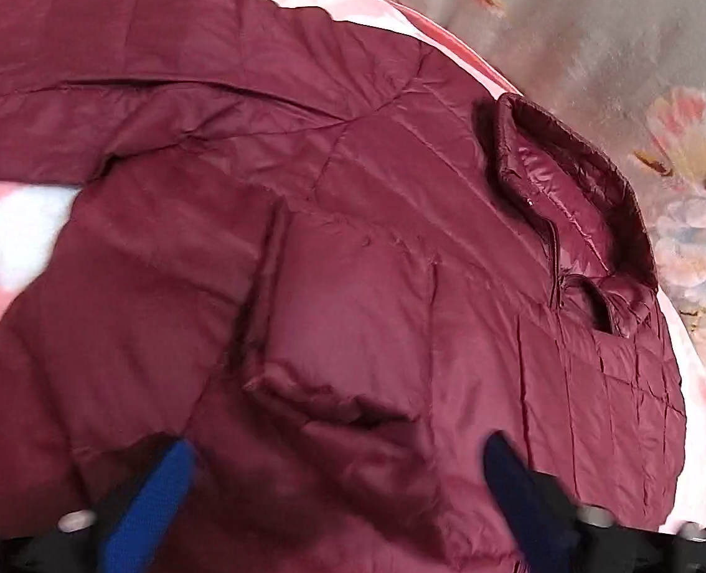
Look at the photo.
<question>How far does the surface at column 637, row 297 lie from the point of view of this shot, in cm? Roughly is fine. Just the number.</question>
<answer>29</answer>
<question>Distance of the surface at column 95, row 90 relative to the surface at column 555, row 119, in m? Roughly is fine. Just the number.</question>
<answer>0.32</answer>
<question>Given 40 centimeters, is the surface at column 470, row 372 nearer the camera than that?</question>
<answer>yep</answer>
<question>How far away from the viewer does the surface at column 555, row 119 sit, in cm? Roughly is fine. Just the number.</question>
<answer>27</answer>
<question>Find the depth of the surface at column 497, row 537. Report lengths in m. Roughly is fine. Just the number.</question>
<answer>0.14</answer>
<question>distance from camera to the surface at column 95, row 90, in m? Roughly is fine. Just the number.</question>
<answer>0.13</answer>
